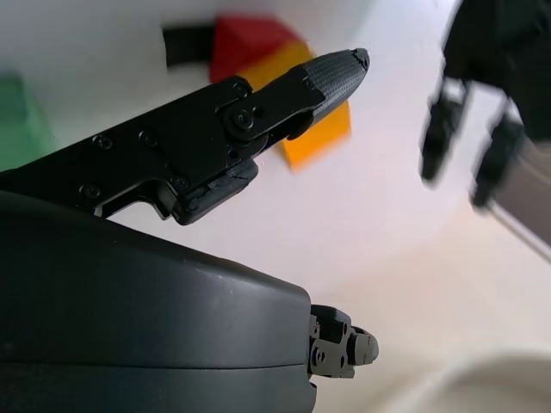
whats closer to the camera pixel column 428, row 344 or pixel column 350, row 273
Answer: Going with pixel column 350, row 273.
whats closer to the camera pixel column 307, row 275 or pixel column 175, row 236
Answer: Going with pixel column 175, row 236.
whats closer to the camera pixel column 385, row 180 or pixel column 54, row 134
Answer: Going with pixel column 54, row 134.
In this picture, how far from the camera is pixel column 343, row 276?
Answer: 76.3 cm.
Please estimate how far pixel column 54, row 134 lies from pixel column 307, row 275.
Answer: My estimate is 49.7 cm.
